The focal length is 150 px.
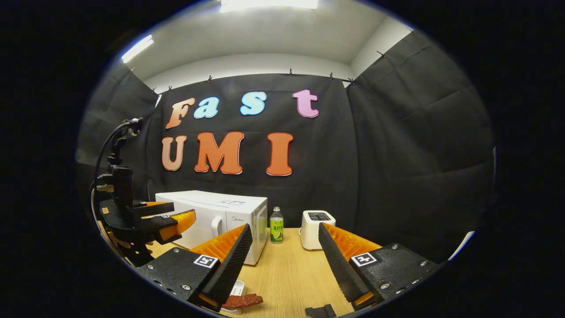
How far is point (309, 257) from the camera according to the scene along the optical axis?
1.484 ft

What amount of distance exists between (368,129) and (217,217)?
3.389ft

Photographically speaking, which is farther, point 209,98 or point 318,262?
point 209,98

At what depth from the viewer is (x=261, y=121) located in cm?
91.6

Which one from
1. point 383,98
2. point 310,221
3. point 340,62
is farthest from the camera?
point 340,62

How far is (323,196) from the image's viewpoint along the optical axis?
0.87 m

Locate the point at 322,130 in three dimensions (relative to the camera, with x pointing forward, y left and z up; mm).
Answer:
(924, -267, 256)

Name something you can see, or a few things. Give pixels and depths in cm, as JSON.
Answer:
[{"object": "small white toaster", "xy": [314, 229], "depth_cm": 51.6}]

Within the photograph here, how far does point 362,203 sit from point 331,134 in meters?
0.59

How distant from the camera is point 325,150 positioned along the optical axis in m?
0.91

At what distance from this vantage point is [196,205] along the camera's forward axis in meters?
0.39

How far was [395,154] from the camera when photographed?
2.052 feet

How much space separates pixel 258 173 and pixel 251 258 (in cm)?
59.7

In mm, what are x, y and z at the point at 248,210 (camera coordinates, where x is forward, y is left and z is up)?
(405, 110, -170)

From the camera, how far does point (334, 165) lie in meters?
0.89

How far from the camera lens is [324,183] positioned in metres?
0.88

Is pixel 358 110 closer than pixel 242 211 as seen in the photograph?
No

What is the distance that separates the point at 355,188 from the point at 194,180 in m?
1.14
